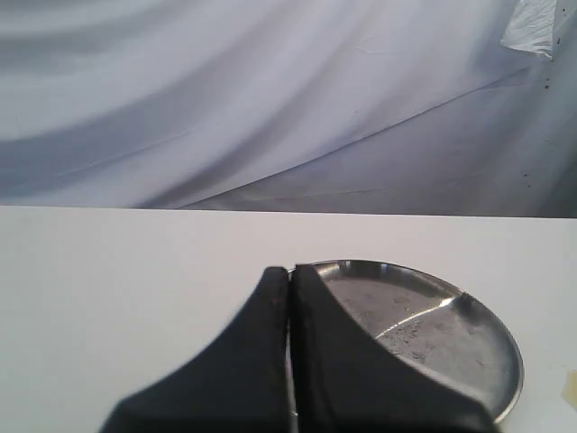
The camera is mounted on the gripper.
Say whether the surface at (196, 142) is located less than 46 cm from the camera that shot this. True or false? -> False
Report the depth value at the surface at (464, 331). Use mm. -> 409 mm
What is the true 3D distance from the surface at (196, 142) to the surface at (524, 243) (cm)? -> 71.3 cm
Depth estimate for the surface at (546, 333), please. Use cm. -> 42.8 cm
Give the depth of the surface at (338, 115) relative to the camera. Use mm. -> 1034 mm
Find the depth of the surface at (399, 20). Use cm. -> 93.8 cm
